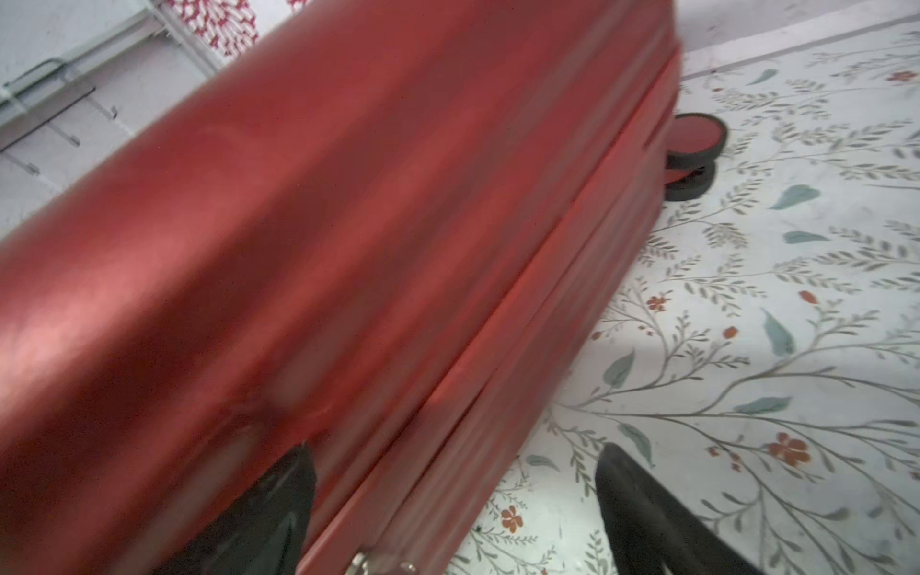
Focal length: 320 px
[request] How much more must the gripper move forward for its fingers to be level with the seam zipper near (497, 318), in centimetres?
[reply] 5 centimetres
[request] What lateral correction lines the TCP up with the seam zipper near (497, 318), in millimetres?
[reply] right by 17 millimetres
